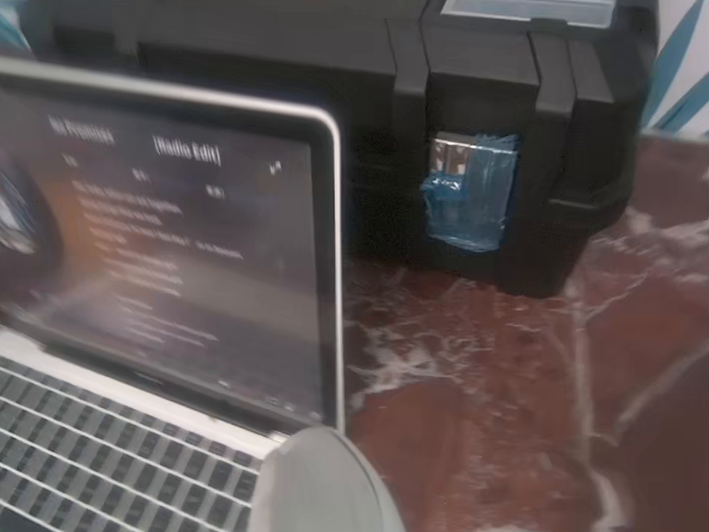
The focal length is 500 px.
The surface at (422, 347) is at a depth of 14 inches.
From where the picture was taken, the surface at (374, 65) is about 10 inches away.
The distance from the camera to the surface at (55, 79) is 9 inches.
The 3D distance between the surface at (422, 347) and the surface at (486, 375) comes to 2 inches.
The camera depth at the surface at (39, 88) is 9 inches.
The camera depth at the surface at (138, 7) is 13 inches.
